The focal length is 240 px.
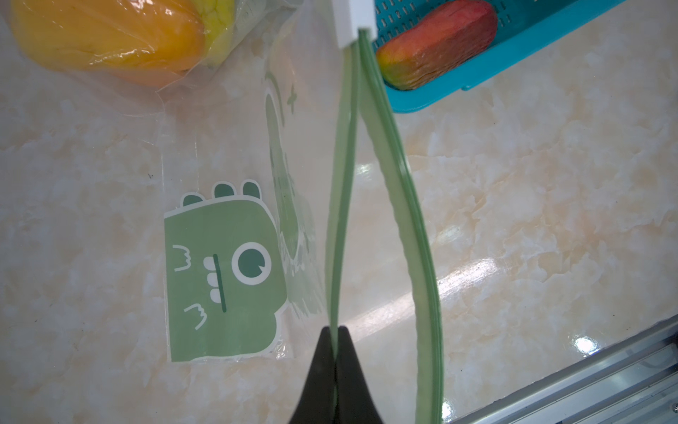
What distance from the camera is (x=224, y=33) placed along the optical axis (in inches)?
8.34

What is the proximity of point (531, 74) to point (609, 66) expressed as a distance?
0.090 m

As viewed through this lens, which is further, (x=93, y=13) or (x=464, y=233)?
(x=464, y=233)

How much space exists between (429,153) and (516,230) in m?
0.127

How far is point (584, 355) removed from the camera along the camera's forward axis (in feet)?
0.879

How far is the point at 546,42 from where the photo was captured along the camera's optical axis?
0.539ft

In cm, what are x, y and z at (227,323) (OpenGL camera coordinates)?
(-11.9, -12.1, -26.1)

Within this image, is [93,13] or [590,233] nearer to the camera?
[93,13]

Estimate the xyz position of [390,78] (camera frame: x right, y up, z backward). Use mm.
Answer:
(51, 111, -221)

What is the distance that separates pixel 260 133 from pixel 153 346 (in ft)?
0.817

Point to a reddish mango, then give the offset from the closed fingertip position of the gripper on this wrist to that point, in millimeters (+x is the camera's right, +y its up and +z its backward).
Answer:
(436,44), offset (91, 187, -119)

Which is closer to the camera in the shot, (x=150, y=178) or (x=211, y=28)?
(x=211, y=28)

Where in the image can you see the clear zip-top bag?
(220, 278)

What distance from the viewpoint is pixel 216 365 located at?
26.1 cm

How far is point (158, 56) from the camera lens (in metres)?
0.171

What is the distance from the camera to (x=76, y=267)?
0.853 ft

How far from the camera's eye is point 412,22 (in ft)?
0.848

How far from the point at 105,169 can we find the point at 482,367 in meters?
0.466

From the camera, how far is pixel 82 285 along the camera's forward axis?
260 mm
